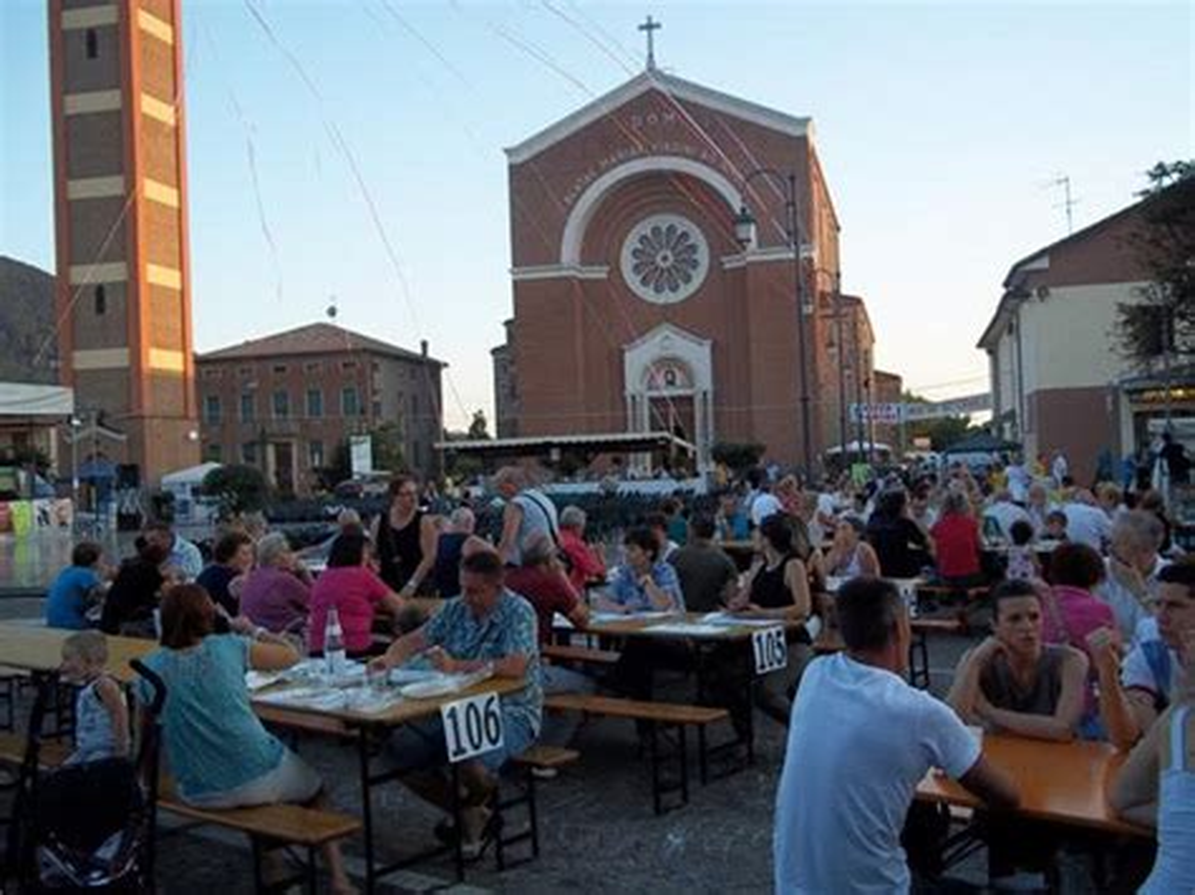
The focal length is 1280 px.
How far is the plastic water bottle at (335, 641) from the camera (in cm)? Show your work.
Edge pixels: (331, 608), (335, 674)
True span ≈ 33.0 cm
Span in pixels = √((335 − 331)² + (674 − 608)²) = 66 px
Distance from the camera = focal length × true span ÷ span in pixels = 1280 × 33.0 ÷ 66 = 640.0 cm
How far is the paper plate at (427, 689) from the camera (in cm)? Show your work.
Edge pixels: (400, 694), (464, 679)
True span ≈ 29.0 cm
Span in pixels = √((464 − 400)² + (694 − 679)²) = 66 px
Distance from the camera = focal length × true span ÷ span in pixels = 1280 × 29.0 ÷ 66 = 562.4 cm
